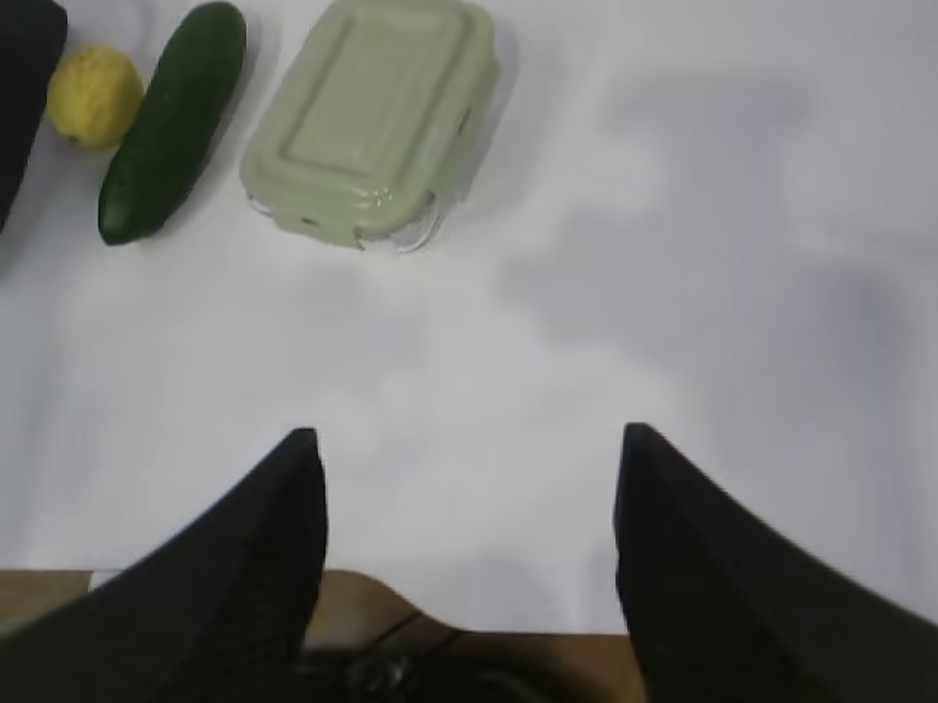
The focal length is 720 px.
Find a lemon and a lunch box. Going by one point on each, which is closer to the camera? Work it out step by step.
Lemon: at (95, 95), depth ≈ 42.9 cm
Lunch box: at (375, 117), depth ≈ 35.3 cm
Compare the depths: 35.3 < 42.9
Answer: lunch box
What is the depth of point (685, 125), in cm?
38.8
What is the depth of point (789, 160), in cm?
36.8
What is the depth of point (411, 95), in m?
0.35
